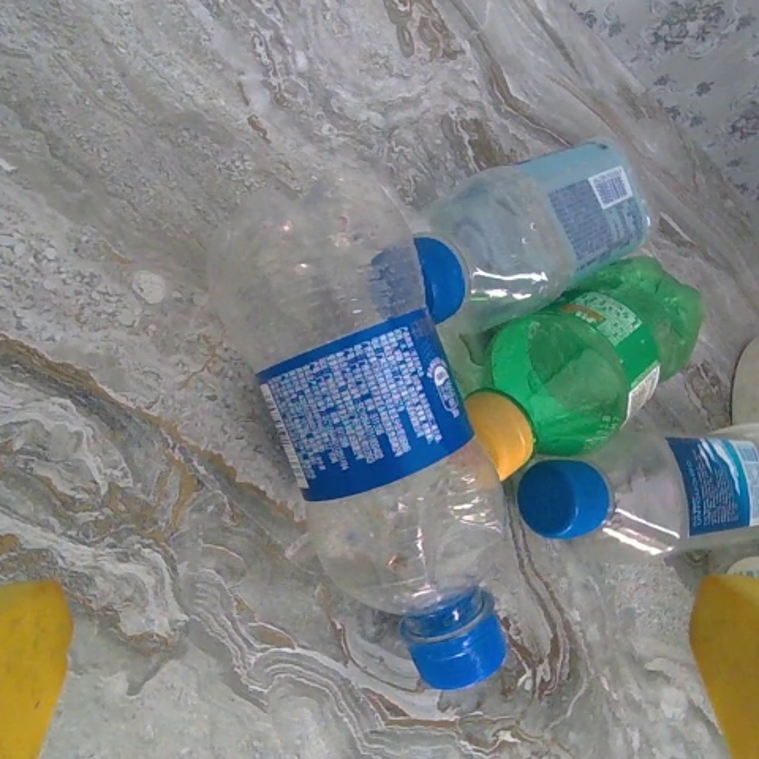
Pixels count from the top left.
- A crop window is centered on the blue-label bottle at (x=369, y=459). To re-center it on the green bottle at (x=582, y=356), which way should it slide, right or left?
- right
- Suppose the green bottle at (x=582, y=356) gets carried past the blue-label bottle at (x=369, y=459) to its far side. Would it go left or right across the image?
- left
